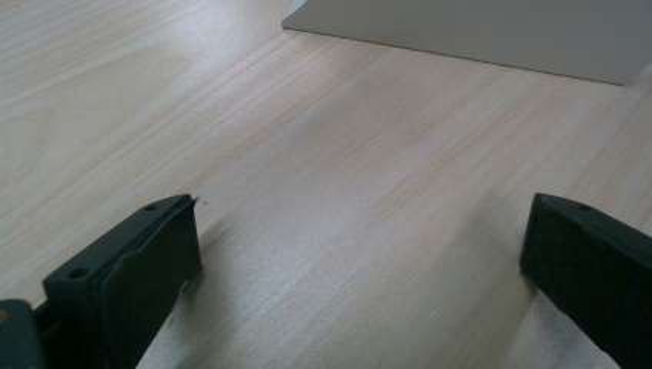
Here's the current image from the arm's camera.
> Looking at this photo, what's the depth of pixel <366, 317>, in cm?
The camera is 9 cm from pixel <366, 317>.
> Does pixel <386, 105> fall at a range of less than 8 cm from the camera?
No.
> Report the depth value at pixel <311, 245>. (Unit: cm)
Approximately 10 cm.
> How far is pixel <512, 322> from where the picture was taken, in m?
Close to 0.09 m.
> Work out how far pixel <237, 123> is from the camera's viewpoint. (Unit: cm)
12 cm.
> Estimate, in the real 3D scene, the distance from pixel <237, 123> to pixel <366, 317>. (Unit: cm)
About 8 cm.
